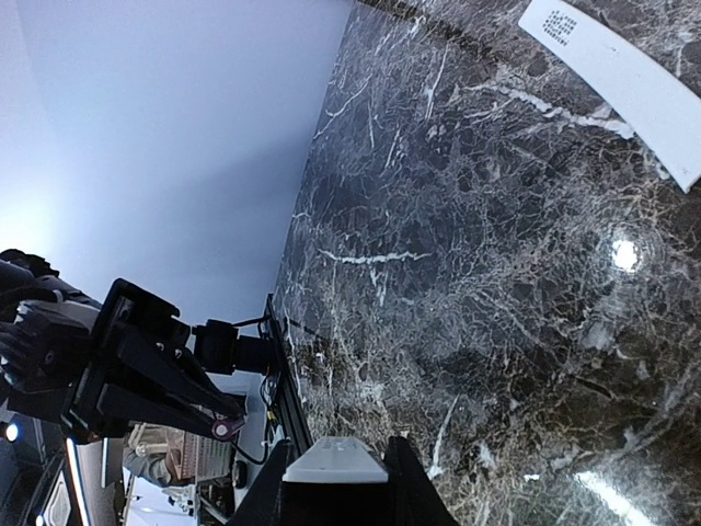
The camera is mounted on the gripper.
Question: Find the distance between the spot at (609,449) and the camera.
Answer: ~0.099 metres

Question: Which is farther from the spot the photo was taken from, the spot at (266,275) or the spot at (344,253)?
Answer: The spot at (266,275)

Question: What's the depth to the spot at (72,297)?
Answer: ~0.220 metres

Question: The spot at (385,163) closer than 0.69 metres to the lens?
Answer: Yes

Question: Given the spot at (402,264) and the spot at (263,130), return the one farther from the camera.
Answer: The spot at (263,130)

